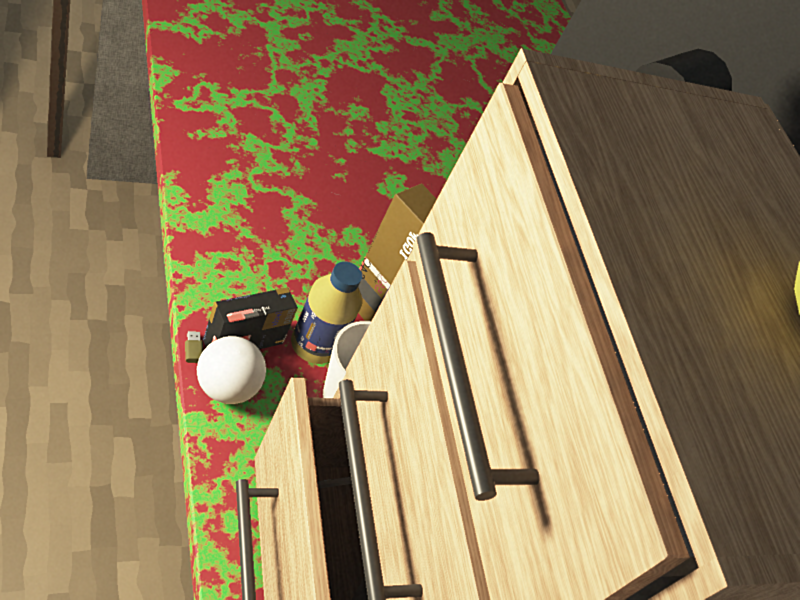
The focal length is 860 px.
Measured from the camera, the bottle at [327, 313] is 866 millimetres away.
Measured from the camera, the plug at [193, 347] is 882 millimetres away.
Measured from the camera, the ball at [231, 370] is 819 millimetres away.
Measured from the camera, the box at [253, 318] is 859 millimetres away.
Measured from the camera, point [301, 346] is 919 millimetres away.
